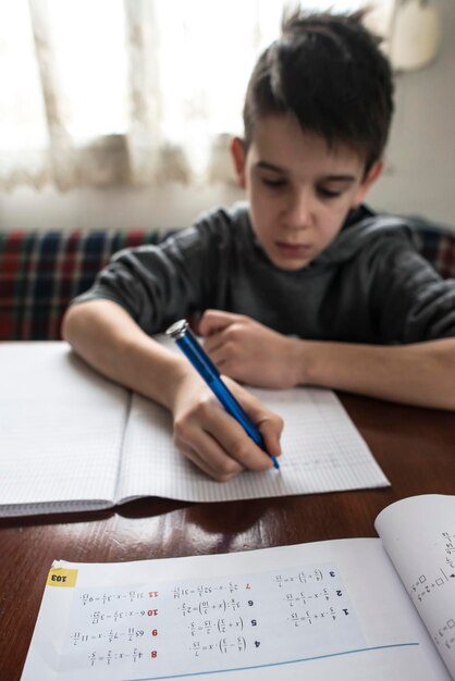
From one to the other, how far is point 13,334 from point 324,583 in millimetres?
1135

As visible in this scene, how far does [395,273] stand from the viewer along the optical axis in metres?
0.76

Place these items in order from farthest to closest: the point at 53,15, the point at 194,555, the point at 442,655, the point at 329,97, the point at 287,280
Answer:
the point at 53,15 > the point at 287,280 > the point at 329,97 > the point at 194,555 > the point at 442,655

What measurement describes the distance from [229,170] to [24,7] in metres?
0.62

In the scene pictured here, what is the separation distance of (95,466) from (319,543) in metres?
0.22

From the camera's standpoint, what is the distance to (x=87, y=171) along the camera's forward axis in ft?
4.13

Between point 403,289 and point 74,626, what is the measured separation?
2.10 ft

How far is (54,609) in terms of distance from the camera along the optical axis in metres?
0.31

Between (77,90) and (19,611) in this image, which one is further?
(77,90)

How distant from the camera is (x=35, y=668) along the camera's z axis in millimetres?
276

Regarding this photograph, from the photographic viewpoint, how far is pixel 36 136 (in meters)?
1.25

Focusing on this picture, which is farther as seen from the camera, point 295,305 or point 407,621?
point 295,305

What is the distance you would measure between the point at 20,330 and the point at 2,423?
810 mm

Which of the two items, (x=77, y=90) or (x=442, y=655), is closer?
(x=442, y=655)

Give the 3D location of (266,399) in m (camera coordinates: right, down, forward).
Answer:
(0.05, 0.07, 0.57)

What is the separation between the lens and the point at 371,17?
1051 mm

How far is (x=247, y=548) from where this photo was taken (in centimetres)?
36

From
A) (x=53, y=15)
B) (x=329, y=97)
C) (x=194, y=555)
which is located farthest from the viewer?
(x=53, y=15)

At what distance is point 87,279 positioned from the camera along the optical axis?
123 cm

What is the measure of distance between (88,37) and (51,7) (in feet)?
0.32

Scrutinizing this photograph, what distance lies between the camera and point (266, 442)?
44 cm

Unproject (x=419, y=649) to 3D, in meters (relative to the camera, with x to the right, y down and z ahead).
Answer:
(0.12, 0.19, 0.29)

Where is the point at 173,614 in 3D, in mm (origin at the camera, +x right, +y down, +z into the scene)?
(-36, 184, 309)
